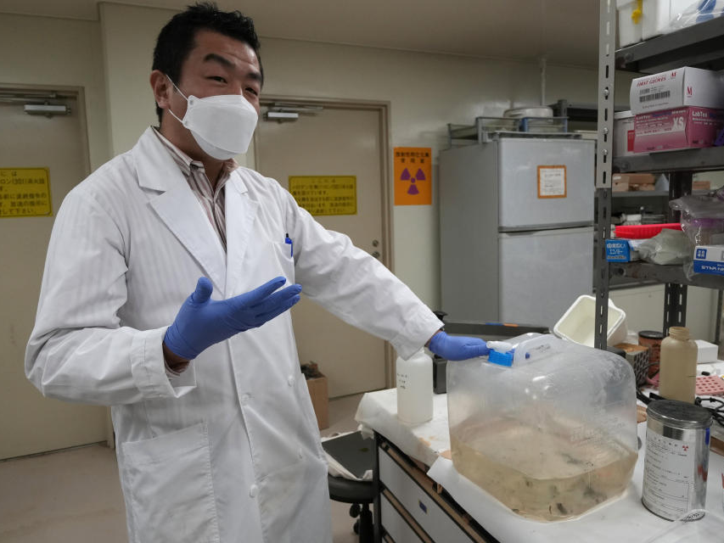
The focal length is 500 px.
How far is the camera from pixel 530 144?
295 cm

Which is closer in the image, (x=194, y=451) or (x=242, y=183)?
(x=194, y=451)

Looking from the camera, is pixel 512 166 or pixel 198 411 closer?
pixel 198 411

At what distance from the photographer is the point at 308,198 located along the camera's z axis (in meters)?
3.25

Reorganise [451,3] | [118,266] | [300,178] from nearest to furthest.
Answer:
[118,266]
[451,3]
[300,178]

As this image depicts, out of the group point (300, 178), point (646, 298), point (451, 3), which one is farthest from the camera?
point (646, 298)

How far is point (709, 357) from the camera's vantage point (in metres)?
1.66

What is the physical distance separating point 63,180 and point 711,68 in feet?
9.82

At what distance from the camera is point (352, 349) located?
11.5ft

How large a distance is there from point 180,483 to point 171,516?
7cm

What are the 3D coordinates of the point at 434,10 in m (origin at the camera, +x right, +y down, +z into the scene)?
(0.38, -1.36, 2.59)

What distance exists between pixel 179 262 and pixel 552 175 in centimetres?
256

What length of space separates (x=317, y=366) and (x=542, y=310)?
1.50 m

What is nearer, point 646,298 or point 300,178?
point 300,178

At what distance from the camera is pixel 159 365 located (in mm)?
893

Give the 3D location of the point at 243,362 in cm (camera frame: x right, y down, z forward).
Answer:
(-27, 21, 113)

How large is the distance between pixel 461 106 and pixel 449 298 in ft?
4.41

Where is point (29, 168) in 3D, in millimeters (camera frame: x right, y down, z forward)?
(-1792, -556, 2745)

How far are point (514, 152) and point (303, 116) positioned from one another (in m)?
1.33

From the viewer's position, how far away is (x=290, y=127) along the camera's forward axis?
10.4ft

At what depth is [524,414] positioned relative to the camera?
3.19 feet

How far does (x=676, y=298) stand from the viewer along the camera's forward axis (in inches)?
58.9

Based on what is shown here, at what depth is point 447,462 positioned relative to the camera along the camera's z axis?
109 cm
